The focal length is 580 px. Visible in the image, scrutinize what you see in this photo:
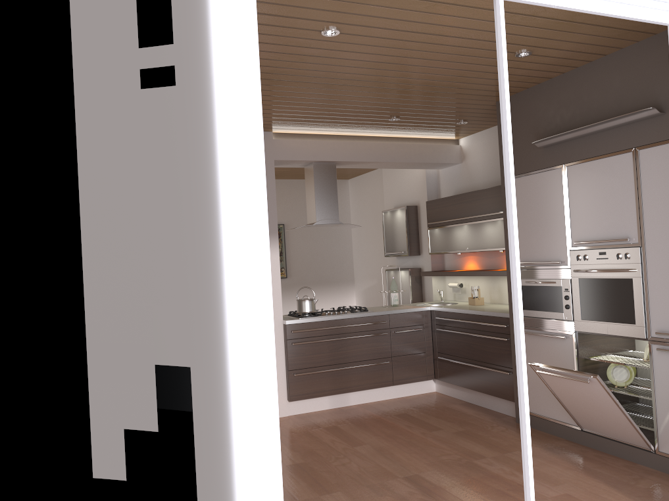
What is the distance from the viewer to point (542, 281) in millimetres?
4527

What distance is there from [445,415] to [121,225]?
4138 mm

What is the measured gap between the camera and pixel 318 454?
14.3 ft

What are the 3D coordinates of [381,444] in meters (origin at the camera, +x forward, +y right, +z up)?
(4.51, 0.36, -1.50)

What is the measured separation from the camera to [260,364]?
1.91 m

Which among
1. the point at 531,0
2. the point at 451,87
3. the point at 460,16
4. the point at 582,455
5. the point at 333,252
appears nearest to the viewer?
the point at 531,0

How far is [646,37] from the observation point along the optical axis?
360 cm

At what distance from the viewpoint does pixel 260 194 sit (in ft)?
6.35

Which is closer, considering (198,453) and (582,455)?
(198,453)

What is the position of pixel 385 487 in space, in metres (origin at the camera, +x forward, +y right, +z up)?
(3.65, 0.32, -1.48)

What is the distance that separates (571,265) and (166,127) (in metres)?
3.36

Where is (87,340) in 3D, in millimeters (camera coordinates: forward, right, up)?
(1683, -714, -259)

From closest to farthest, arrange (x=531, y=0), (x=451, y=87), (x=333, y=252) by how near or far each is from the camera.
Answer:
(x=531, y=0), (x=451, y=87), (x=333, y=252)

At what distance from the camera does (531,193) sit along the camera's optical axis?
4.60 m

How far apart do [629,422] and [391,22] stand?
2.83 meters

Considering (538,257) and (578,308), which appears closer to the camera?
(578,308)

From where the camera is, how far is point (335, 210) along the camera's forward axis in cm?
586

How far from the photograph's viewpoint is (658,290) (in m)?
3.62

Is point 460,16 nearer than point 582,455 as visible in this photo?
Yes

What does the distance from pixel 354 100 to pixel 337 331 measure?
223 cm

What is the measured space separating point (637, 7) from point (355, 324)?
12.2ft

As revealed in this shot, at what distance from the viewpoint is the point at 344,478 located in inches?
151

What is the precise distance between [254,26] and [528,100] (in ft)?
10.5
